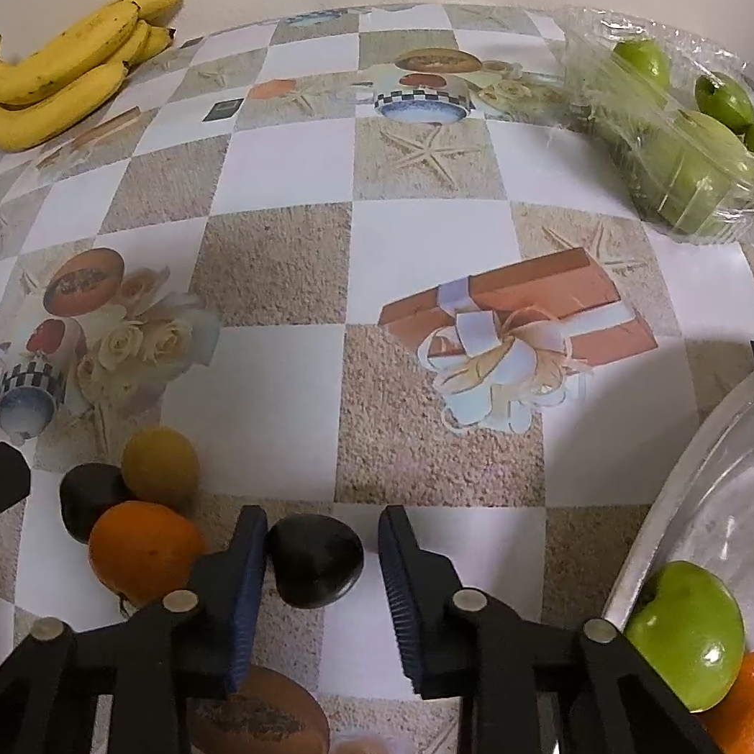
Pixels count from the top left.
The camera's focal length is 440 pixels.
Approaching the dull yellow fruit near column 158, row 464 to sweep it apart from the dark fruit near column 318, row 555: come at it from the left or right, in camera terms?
right
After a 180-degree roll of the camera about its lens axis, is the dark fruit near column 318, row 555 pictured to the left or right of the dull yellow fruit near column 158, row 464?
left
